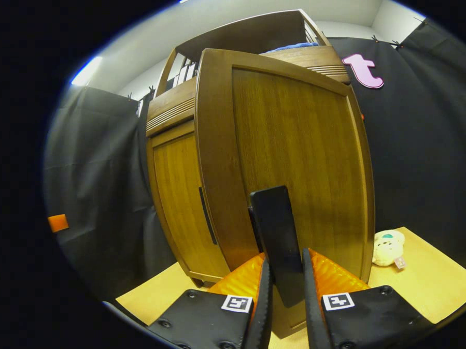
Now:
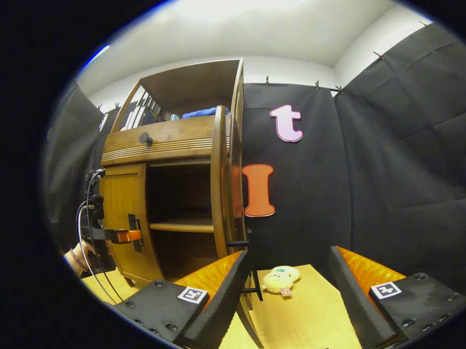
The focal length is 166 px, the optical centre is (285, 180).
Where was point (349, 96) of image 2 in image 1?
[411, 50]
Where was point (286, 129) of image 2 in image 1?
[365, 75]
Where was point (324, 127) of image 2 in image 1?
[401, 76]
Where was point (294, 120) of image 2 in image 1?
[370, 68]
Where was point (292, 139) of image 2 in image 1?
[374, 85]
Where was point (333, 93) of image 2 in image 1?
[393, 47]
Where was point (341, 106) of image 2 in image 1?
[408, 58]
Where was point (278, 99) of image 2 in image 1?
[343, 50]
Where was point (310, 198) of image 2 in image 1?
[408, 151]
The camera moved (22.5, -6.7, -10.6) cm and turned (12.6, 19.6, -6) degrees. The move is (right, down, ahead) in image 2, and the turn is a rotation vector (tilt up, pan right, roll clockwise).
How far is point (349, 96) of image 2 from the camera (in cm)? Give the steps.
In image 1: (411, 50)
Lens distortion: too large to triangulate
Depth by eye ≈ 106.3 cm
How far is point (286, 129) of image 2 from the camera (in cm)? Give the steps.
In image 1: (365, 75)
Lens distortion: too large to triangulate
Depth by eye ≈ 102.5 cm
